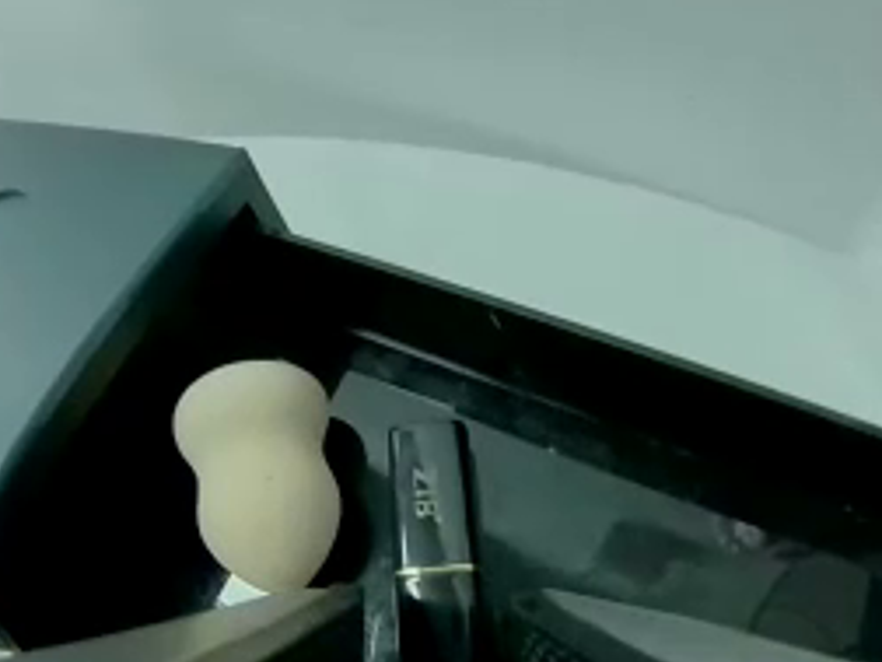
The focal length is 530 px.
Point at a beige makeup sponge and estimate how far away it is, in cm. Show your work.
Position in the image: (264, 471)
Opposite edges: (196, 485), (332, 469)
Size in pixels = sqrt((332 - 196)^2 + (485 - 469)^2) = 137 px
Actual size ≈ 3.3 cm
Distance from the camera = focal length * actual size / size in pixels = 530 * 3.3 / 137 = 12.8 cm
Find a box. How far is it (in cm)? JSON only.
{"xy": [733, 450], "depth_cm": 12.3}
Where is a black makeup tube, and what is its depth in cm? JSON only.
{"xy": [425, 520], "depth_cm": 12.5}
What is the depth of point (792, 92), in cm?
13.3
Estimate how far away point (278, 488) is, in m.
0.117
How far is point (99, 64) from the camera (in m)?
0.341
